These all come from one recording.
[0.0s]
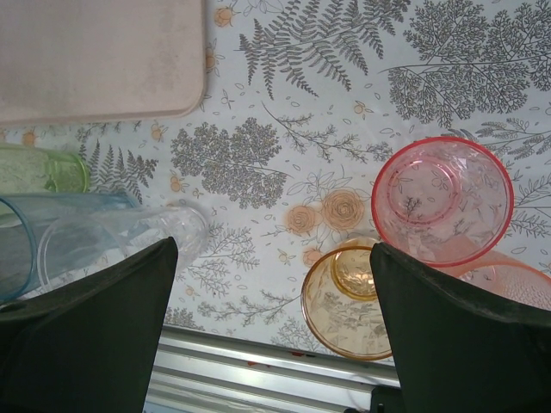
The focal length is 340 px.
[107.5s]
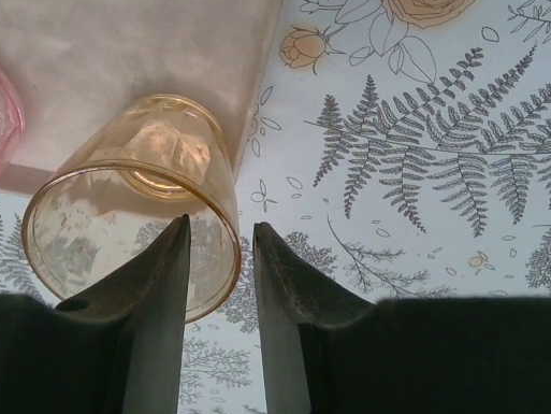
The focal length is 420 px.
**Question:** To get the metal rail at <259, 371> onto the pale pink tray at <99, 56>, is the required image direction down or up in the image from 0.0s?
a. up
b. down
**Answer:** a.

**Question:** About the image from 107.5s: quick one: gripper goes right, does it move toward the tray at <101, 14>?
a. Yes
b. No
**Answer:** b.

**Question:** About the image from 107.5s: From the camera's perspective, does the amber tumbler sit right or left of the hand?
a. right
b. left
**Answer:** b.

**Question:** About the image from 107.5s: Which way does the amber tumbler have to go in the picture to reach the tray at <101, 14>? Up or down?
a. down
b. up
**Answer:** b.

